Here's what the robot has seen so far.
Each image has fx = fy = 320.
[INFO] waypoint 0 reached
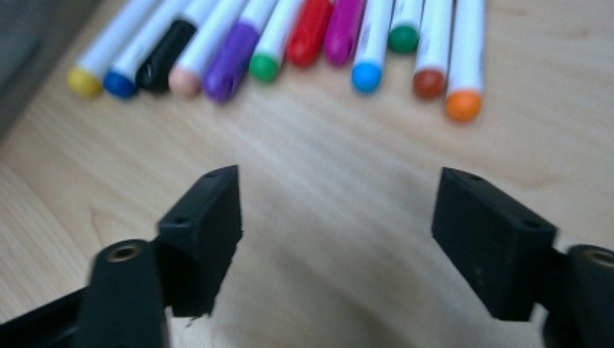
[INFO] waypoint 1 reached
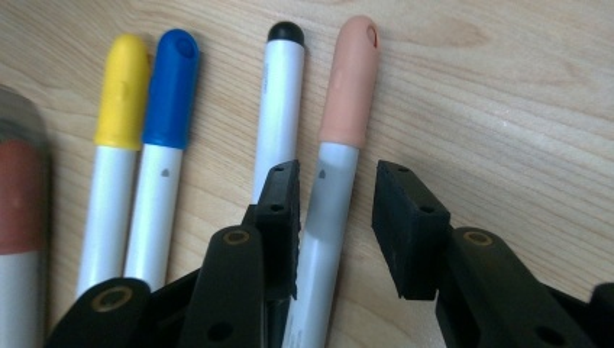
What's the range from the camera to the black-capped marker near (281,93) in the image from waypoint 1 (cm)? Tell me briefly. That's 11.5 centimetres.
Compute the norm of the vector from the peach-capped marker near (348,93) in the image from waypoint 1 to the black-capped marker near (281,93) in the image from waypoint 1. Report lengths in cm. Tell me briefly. Roughly 2.4 centimetres.
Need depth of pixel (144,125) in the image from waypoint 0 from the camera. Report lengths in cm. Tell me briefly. Estimated at 15.7 centimetres.
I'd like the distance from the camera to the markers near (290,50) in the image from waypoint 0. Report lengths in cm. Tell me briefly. Looks like 15.9 centimetres.
